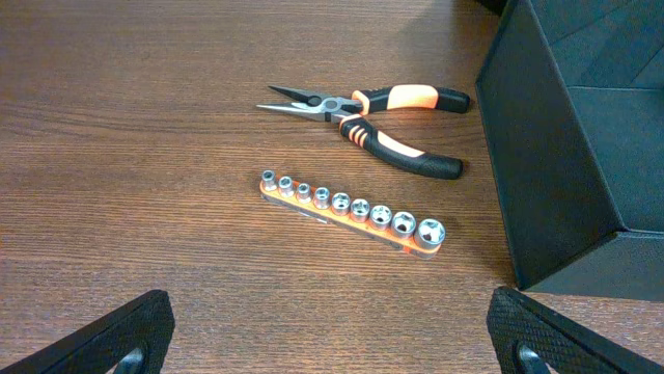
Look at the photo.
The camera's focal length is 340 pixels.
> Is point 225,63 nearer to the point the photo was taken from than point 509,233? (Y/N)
N
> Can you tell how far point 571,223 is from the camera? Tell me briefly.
Looks like 0.15 metres.
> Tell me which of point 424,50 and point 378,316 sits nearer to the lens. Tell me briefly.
That's point 378,316.
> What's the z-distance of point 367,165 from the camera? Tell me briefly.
0.25 metres from the camera.
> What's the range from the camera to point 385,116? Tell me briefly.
0.27 metres or so.
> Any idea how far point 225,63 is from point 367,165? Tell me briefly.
The distance is about 0.17 metres.
